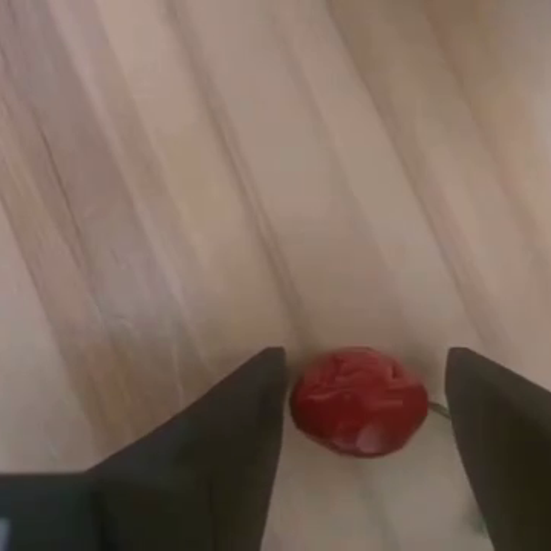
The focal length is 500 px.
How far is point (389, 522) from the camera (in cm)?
10.8
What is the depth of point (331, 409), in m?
0.093
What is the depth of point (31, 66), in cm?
10.0
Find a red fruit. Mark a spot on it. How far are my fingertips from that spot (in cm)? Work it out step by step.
Where the fingertips would meet: at (372, 362), depth ≈ 10.9 cm
Red fruit: at (357, 395), depth ≈ 9.3 cm
Ahead = object depth - fingertip depth = 9.3 - 10.9 = -1.6 cm
Right of the fingertips ≈ -0.4 cm
Down from the fingertips ≈ 0.4 cm
Total distance = √(ahead² + right² + down²) = √((-1.6)² + (-0.4)² + 0.4²) = 1.7 cm
